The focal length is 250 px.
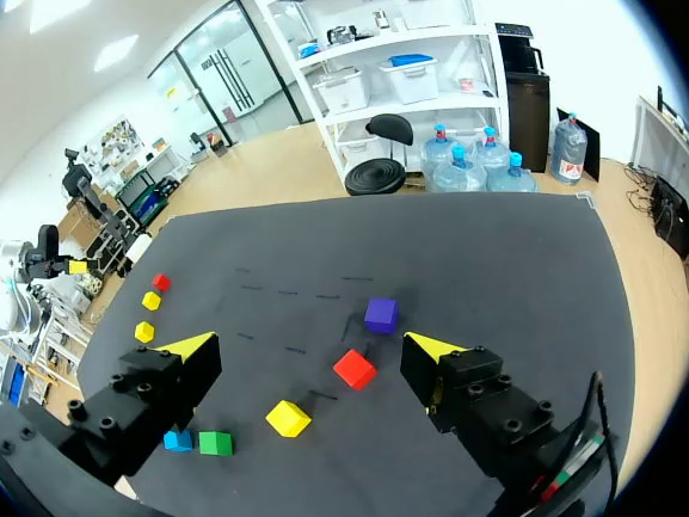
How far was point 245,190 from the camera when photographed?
2.385 metres

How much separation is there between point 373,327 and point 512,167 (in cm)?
100.1

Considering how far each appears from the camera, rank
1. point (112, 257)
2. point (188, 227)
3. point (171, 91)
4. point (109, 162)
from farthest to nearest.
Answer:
point (171, 91) → point (109, 162) → point (112, 257) → point (188, 227)

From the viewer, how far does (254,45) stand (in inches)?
86.69

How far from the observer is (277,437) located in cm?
23.0

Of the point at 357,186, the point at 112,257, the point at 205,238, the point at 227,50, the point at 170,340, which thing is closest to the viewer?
the point at 170,340

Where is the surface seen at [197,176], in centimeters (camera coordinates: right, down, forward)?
(-234.3, -132.7, 341.3)

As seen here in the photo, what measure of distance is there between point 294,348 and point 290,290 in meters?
0.095

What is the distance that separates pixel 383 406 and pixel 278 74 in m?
3.545

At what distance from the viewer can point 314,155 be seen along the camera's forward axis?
2384mm

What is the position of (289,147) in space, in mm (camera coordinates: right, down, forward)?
(-636, -1327, 2756)

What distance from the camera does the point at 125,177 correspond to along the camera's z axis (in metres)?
2.690

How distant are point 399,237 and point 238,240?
0.334 metres

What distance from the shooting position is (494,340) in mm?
234

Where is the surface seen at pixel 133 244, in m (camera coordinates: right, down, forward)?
(-2.077, -0.121, 1.852)

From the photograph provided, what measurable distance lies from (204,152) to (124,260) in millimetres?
2534

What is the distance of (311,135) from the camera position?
9.147 feet

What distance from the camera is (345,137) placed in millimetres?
1600

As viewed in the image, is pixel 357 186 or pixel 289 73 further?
pixel 289 73

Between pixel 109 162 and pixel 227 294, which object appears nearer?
pixel 227 294

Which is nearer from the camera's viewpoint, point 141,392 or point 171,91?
point 141,392

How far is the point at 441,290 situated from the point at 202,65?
4134 millimetres

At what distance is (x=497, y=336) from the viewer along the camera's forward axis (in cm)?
23.6
